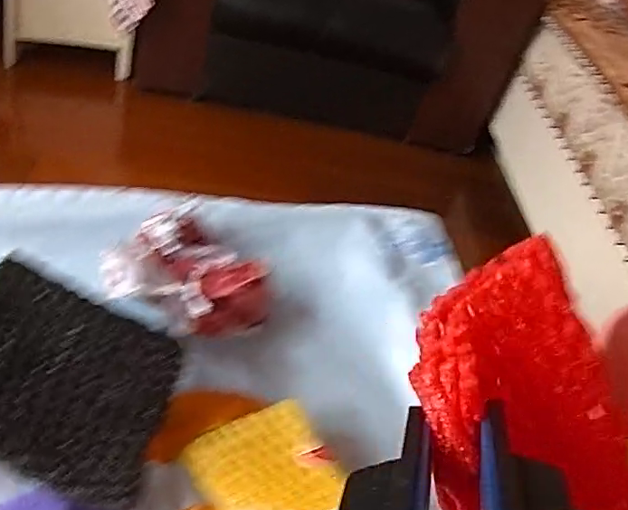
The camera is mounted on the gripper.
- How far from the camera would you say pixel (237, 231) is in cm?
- 33.9 cm
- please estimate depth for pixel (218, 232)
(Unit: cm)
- 33.3 cm
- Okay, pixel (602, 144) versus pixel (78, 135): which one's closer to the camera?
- Pixel (602, 144)
